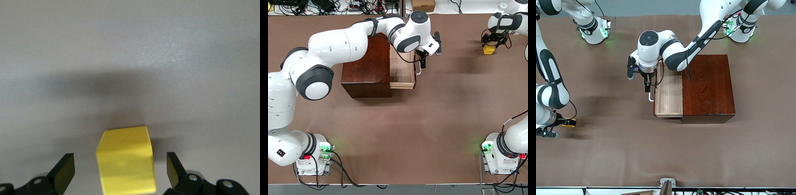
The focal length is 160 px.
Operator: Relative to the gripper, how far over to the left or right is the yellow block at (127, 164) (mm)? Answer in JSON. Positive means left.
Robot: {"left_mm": -7}
